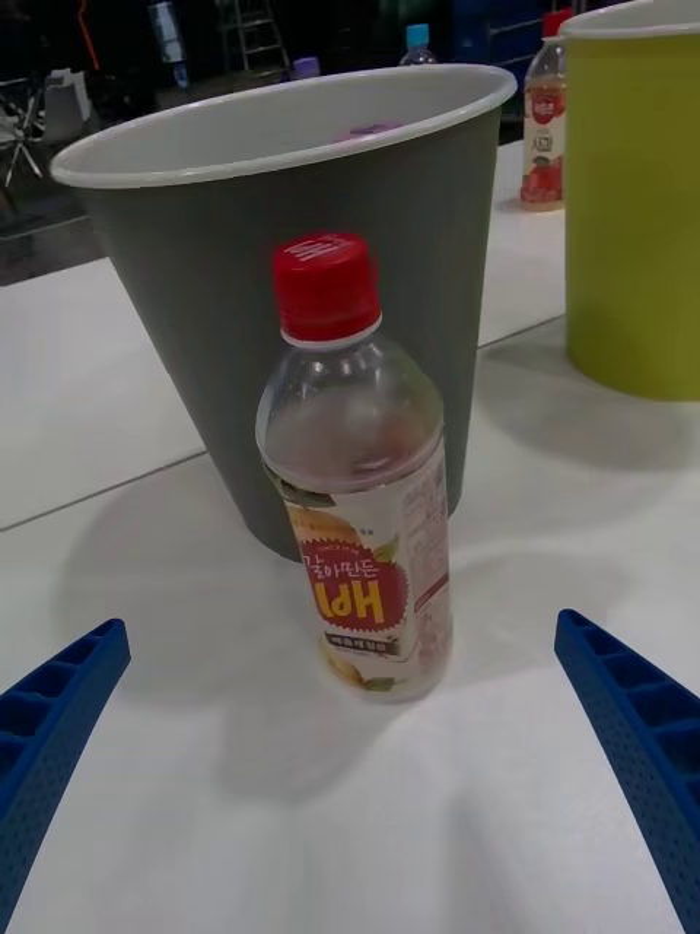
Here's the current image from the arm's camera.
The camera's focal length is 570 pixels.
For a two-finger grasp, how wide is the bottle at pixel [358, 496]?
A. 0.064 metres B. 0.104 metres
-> A
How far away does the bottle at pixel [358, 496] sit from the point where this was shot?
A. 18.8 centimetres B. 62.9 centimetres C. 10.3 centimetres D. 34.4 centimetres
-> A
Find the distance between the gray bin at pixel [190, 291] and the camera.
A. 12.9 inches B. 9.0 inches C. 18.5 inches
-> B
